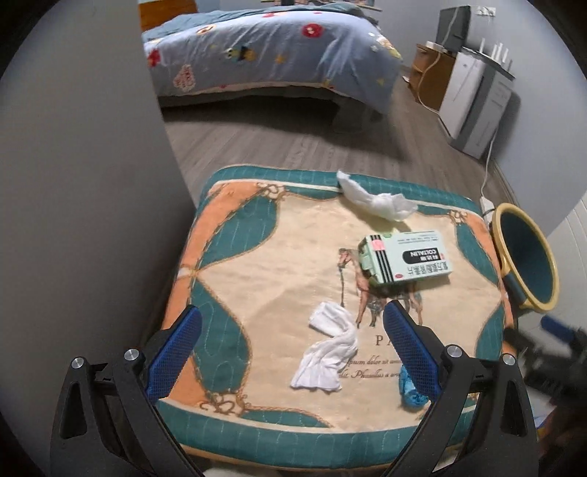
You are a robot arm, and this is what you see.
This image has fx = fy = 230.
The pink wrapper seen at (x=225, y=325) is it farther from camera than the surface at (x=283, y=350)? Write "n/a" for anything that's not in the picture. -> n/a
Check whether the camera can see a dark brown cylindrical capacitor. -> No.
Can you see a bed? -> Yes.
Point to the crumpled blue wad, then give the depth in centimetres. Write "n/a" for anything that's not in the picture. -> (x=411, y=393), 17.3 cm
